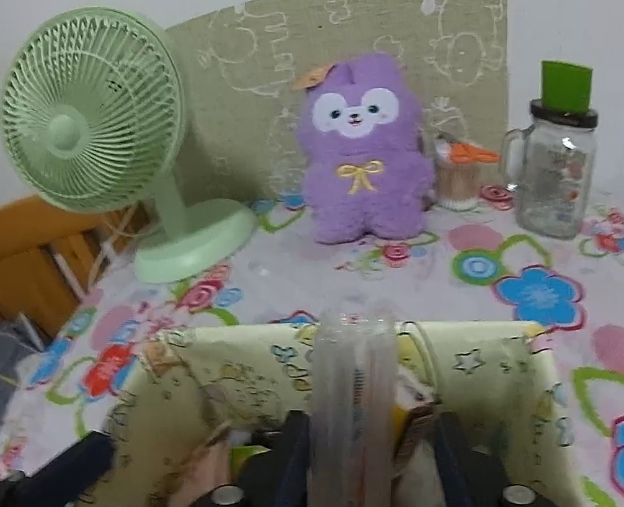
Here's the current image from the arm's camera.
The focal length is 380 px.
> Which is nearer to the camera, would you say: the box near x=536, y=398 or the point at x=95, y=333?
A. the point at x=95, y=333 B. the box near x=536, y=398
B
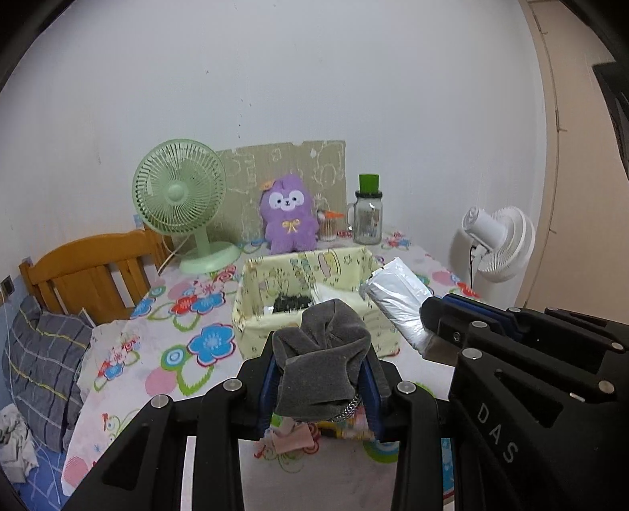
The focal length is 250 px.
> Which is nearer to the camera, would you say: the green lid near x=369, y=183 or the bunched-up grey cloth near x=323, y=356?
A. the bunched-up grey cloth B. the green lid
A
